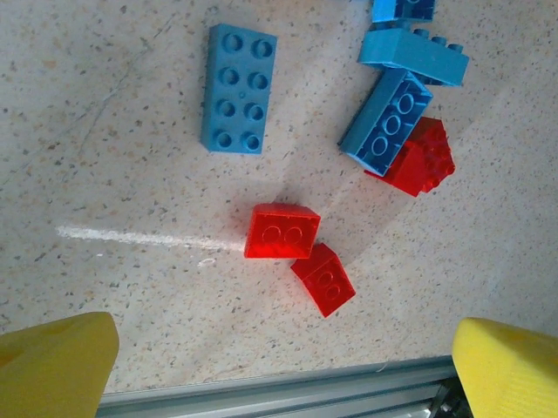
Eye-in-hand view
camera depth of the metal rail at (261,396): 30.3cm.
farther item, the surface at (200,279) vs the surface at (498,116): The surface at (498,116).
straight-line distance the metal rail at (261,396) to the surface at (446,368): 26.7cm.
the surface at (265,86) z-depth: 17.9cm.
